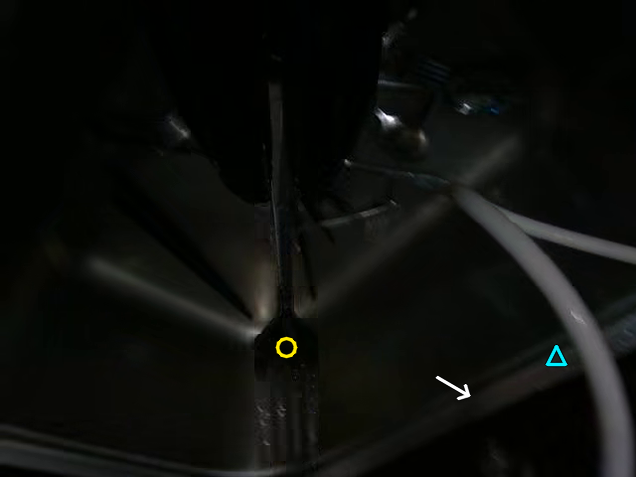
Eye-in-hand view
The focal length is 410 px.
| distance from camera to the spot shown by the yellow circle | 136 mm. |
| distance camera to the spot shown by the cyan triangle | 296 mm. |
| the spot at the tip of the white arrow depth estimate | 336 mm. |
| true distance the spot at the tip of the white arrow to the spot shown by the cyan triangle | 78 mm. |
